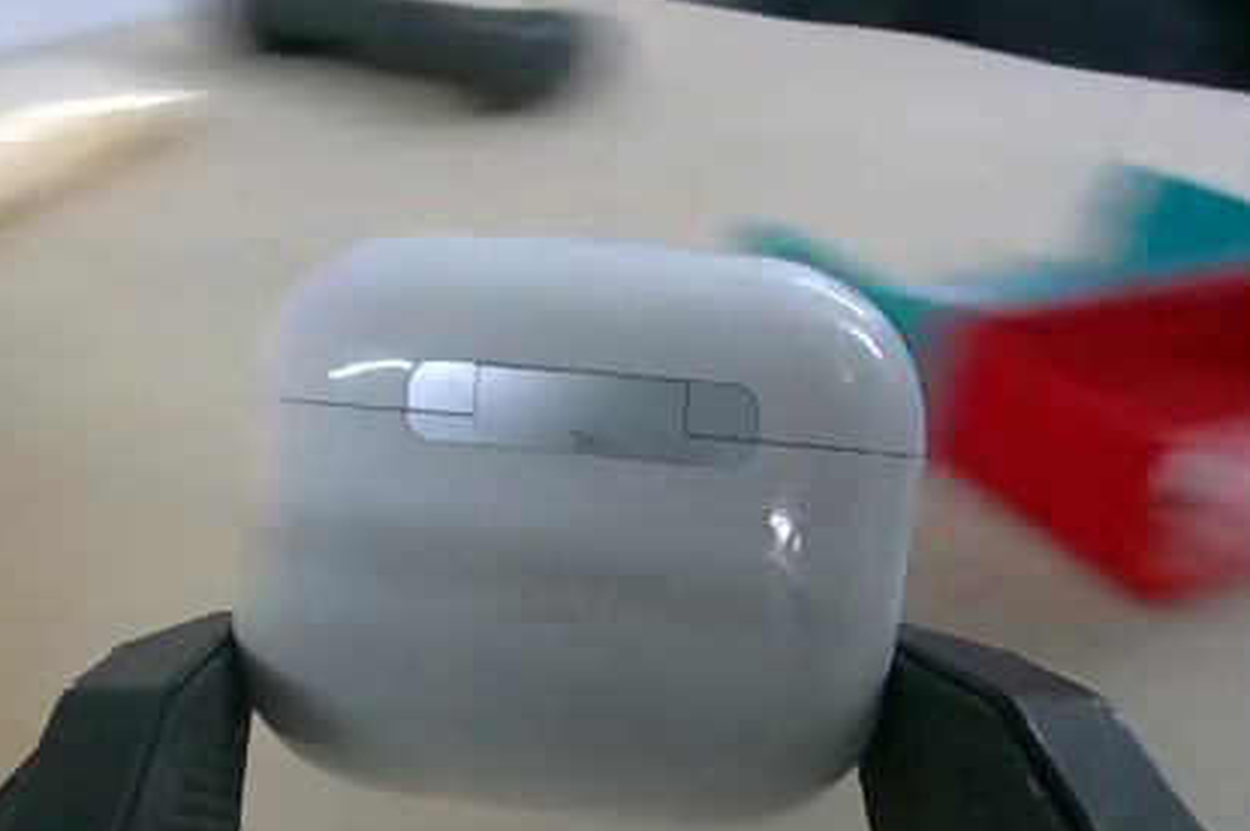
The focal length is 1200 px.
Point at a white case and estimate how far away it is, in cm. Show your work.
Pixel: (588, 507)
Edges: (266, 481), (902, 566)
Size in pixels = sqrt((902 - 266)^2 + (566 - 481)^2) = 642 px
Real size: about 4.7 cm
Depth = focal length * real size / size in pixels = 1200 * 4.7 / 642 = 8.8 cm
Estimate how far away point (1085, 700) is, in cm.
7.5
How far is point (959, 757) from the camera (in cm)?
8.0
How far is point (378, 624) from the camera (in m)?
0.09
